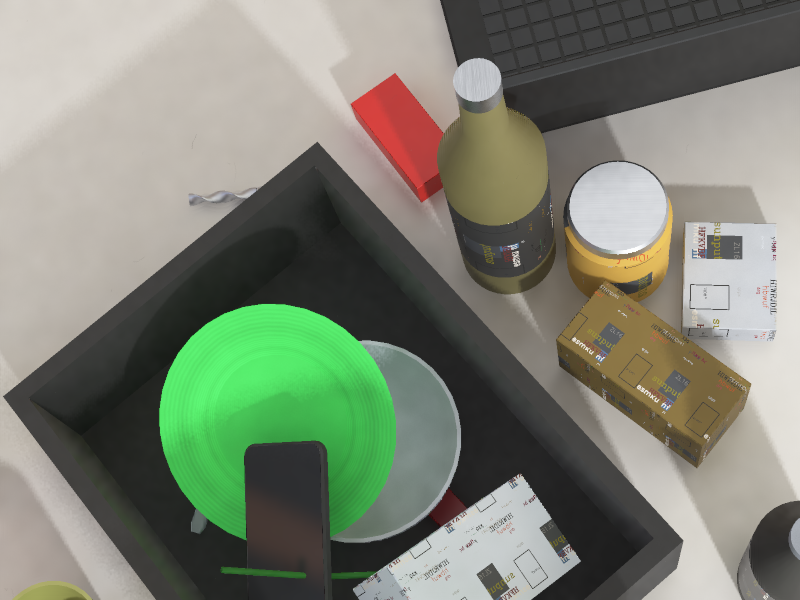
> Work out how far the box @ (652,373) is from the camera's viewpoint. Roughly is fine. Write numbers in words.
Forty-three inches.
> Does the jar @ (618,229) sit beyond the 60 inches mark from the camera? Yes or no?
No.
> Point (419,62) — depth? Roughly is fine. Write numbers in words.
Fifty-one inches.
> What is the distance between the plate @ (275,401) and the jar @ (618,229), measured point to point? Roughly is fine. Write numbers in words.
Eleven inches.
> Is the distance from the camera to point (59,33) smaller than the distance from the camera to the plate @ (275,401)? Yes or no?
No.
> Where along the depth axis is point (453,380), counting from the camera? Roughly is fine. Write numbers in words.
Forty-seven inches.
